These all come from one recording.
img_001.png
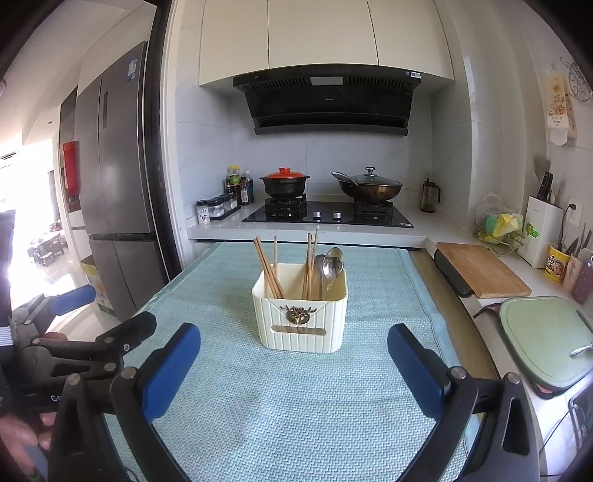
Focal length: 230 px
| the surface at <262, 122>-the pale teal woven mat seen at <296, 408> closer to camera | pale teal woven mat seen at <296, 408> |
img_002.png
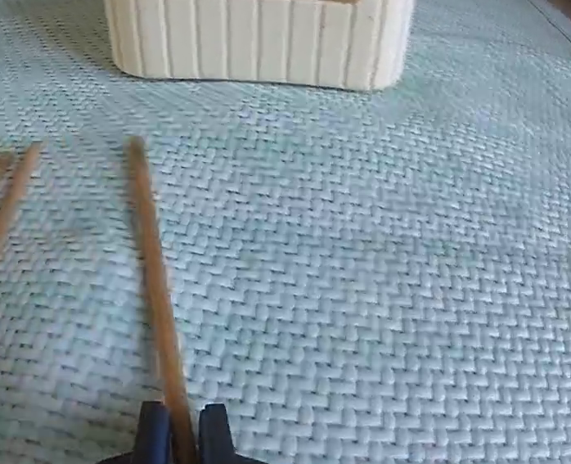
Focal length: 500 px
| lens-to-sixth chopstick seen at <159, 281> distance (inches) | 6 |
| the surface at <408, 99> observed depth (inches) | 10 |
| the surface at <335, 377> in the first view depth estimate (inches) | 14 |
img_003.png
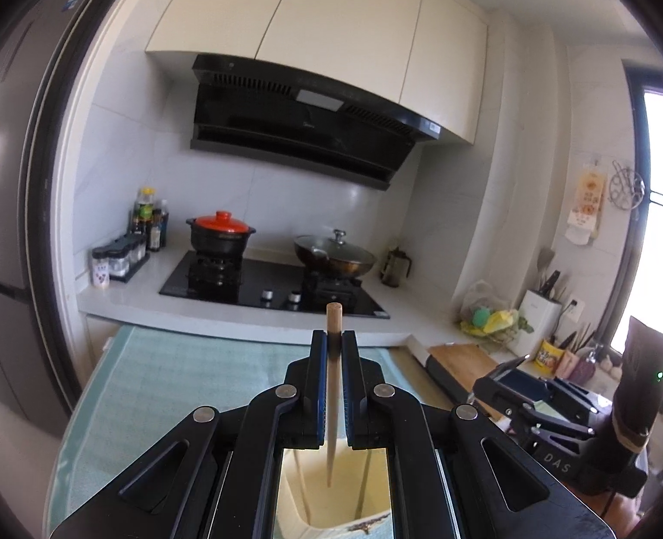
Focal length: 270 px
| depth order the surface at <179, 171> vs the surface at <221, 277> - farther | surface at <179, 171> |
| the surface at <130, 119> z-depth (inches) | 23 |
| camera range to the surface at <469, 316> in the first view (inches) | 17 |
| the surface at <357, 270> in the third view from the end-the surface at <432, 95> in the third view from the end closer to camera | surface at <357, 270> in the third view from the end |
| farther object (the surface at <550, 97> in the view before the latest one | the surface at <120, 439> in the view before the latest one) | surface at <550, 97> in the view before the latest one |
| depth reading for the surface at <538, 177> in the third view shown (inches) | 30 |
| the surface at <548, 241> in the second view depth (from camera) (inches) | 8 |
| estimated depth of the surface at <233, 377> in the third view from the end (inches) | 14 |
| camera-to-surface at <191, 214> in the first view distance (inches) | 39 |
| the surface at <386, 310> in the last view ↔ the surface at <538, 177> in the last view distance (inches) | 32 |
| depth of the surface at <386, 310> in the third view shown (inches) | 38 |
